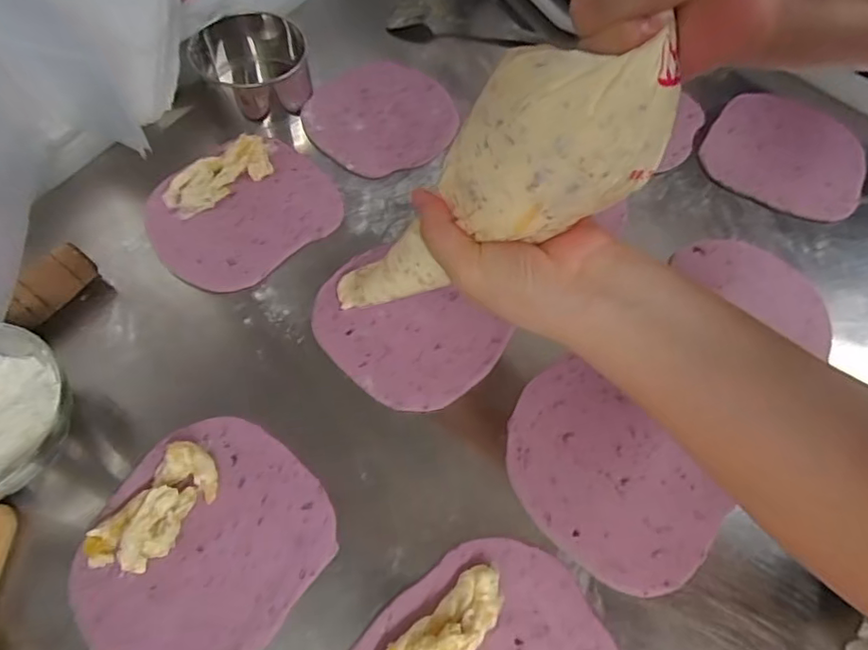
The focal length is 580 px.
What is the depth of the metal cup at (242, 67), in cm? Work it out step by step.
Edge pixels: (189, 61), (307, 61)
Actual span ≈ 10.6 cm
Apparent span = 307 - 189 = 118 px
Depth = focal length × actual span / apparent span = 580 × 10.6 / 118 = 52.1 cm
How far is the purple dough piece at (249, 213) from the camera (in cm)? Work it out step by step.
Edge pixels: (155, 252), (338, 188)
Actual span ≈ 15.5 cm
Apparent span = √((338 - 155)² + (252 - 188)²) = 194 px
Depth = focal length × actual span / apparent span = 580 × 15.5 / 194 = 46.3 cm
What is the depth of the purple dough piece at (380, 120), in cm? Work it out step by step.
Edge pixels: (300, 118), (459, 118)
Actual span ≈ 14.4 cm
Apparent span = 459 - 300 = 159 px
Depth = focal length × actual span / apparent span = 580 × 14.4 / 159 = 52.5 cm
